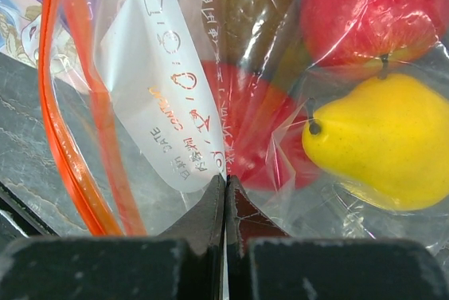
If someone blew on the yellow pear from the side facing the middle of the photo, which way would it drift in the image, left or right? right
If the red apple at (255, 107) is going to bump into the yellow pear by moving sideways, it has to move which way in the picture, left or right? right
